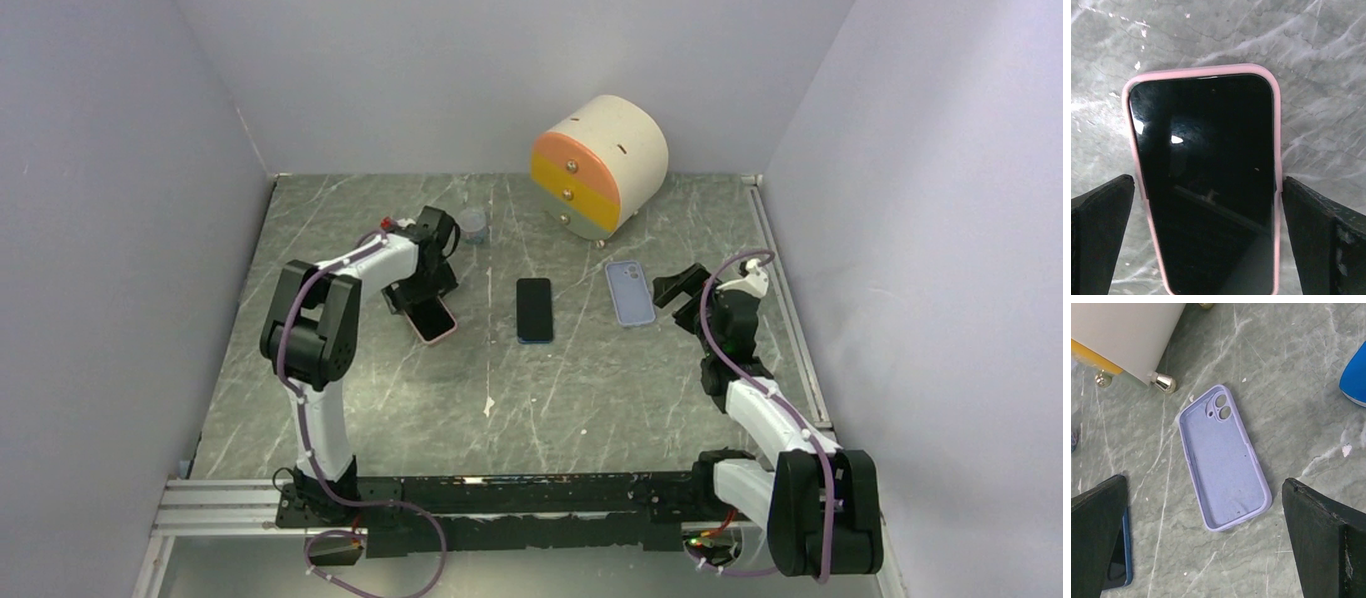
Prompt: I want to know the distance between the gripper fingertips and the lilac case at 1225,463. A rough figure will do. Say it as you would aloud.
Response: Thirteen centimetres

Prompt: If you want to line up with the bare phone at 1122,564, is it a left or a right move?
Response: Left

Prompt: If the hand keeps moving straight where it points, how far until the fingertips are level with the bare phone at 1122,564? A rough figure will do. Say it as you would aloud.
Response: Two centimetres

